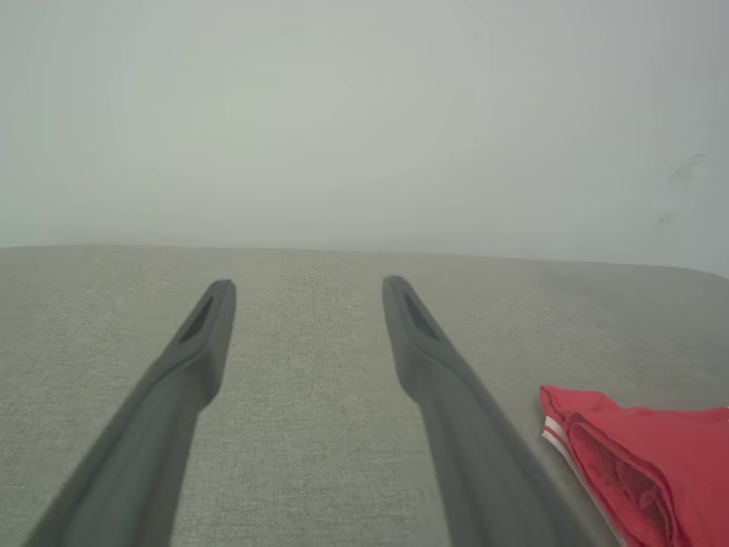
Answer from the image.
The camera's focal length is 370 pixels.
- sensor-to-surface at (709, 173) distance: 744 mm
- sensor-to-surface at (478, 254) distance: 746 mm
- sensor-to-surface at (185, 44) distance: 490 mm
